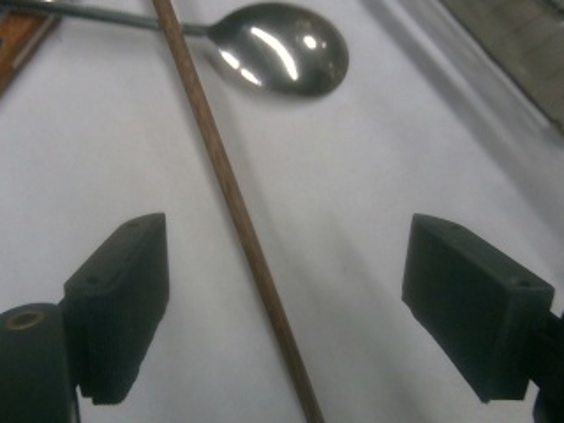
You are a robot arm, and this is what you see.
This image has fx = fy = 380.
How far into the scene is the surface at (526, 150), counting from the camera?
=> 14.4 centimetres
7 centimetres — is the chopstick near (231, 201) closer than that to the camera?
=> no
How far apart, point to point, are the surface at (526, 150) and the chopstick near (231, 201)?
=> 10.7 centimetres
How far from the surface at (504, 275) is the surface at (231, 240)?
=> 8.7 centimetres
